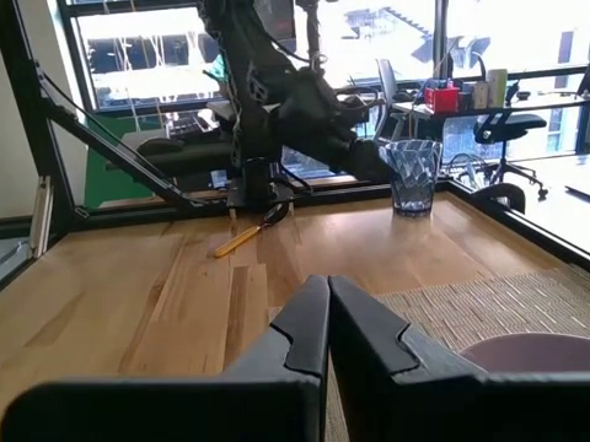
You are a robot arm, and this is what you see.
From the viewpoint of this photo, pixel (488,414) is 3.5 cm away.
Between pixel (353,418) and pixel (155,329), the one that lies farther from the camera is pixel (155,329).
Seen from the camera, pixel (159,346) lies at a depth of 39.2 cm.
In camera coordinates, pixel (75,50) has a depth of 315.4 cm.
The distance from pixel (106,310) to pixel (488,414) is 50.0 cm.
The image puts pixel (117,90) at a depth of 329.4 cm.
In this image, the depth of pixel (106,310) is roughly 46.5 cm.
